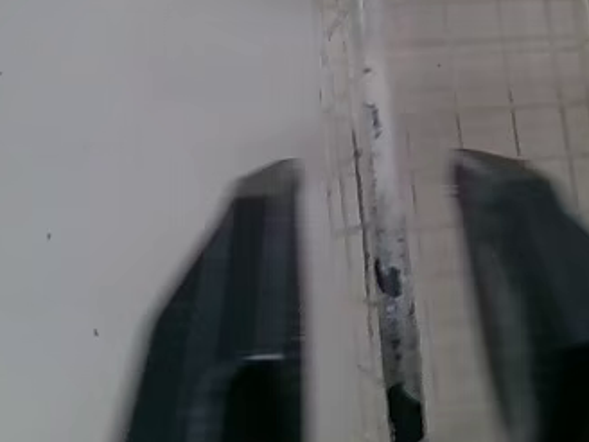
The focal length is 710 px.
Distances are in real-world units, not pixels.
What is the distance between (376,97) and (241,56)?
10.4cm

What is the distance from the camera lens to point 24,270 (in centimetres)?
17.3

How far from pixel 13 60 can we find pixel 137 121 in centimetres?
3.5

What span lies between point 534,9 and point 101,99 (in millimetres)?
119

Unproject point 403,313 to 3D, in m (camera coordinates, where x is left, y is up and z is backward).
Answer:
(-0.012, -0.010, -0.077)

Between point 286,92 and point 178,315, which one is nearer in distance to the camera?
point 178,315

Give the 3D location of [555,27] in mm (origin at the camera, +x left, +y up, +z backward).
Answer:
(-72, 53, -186)

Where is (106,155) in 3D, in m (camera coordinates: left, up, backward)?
(0.047, 0.017, -0.176)

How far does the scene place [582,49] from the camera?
0.611 ft

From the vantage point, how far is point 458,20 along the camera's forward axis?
7.25 inches

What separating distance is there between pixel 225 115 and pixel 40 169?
47 millimetres

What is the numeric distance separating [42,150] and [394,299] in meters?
0.12

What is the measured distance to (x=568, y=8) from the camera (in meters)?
0.19

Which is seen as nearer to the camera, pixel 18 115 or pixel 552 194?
pixel 552 194

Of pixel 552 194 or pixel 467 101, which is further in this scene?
pixel 467 101

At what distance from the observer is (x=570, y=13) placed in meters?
0.19

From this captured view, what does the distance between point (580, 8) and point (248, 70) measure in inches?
3.72

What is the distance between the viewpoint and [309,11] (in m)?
0.18

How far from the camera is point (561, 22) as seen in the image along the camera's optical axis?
0.19m

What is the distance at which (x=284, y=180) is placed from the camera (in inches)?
3.54

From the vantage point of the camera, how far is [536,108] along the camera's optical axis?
0.604ft
